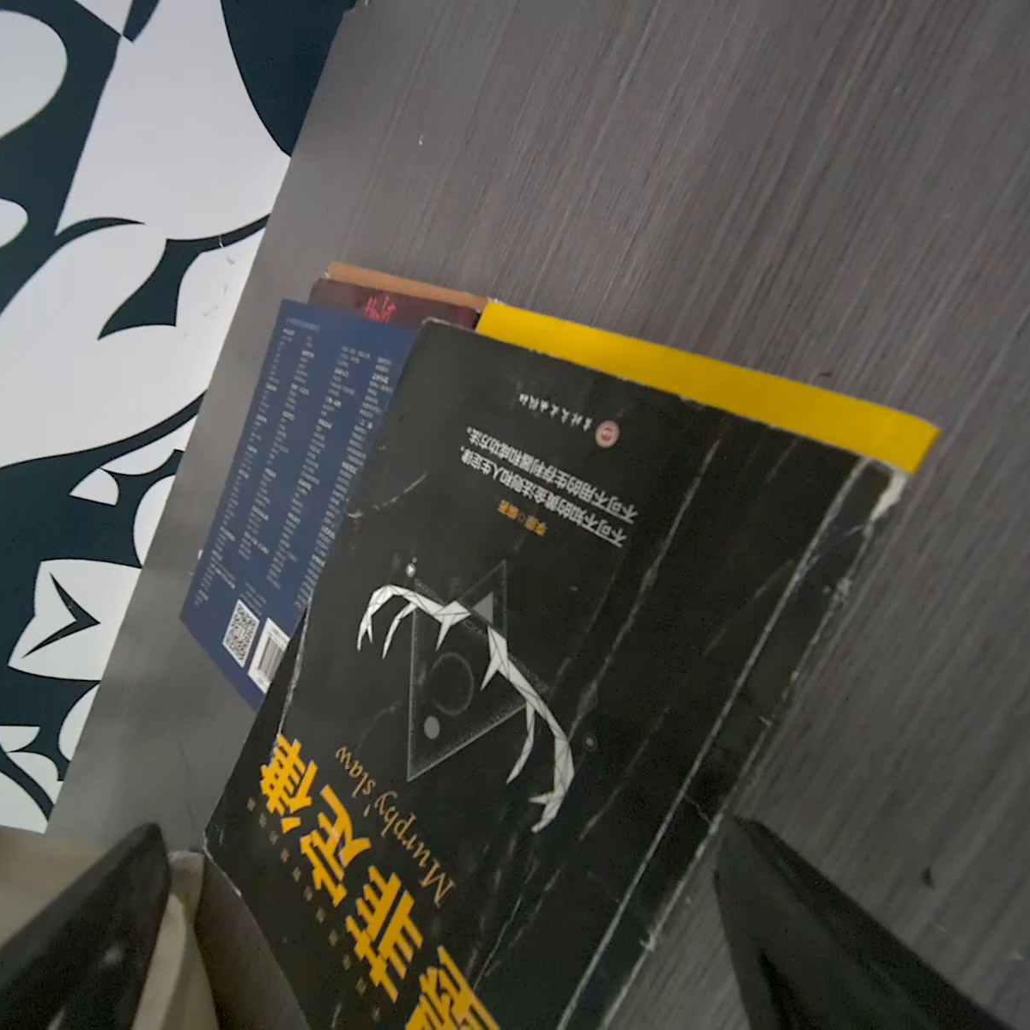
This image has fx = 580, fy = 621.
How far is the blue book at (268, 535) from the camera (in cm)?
28.7
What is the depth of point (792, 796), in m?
0.15
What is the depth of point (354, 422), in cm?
26.4
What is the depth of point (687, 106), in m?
0.21
